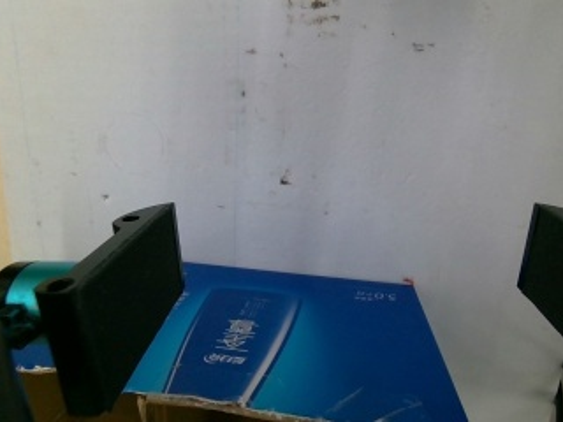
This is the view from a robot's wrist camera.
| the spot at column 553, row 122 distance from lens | 11 inches. |
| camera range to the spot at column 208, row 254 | 13 inches. |
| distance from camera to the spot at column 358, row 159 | 12 inches. |
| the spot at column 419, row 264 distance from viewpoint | 12 inches. |
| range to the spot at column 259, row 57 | 12 inches. |
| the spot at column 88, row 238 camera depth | 14 inches. |
